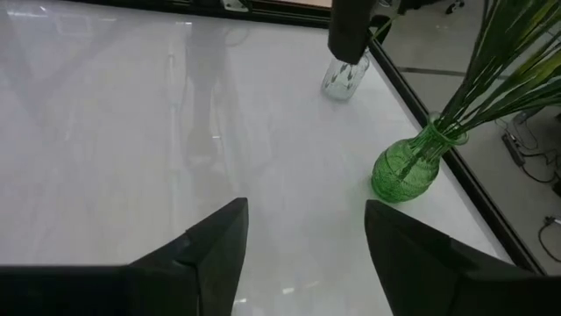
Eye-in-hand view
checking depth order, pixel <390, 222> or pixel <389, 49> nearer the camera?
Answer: Pixel <390, 222>.
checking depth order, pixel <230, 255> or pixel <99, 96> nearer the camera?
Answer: Pixel <230, 255>.
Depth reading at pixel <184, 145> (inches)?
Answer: Around 15 inches.
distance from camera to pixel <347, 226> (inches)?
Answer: Around 15 inches.
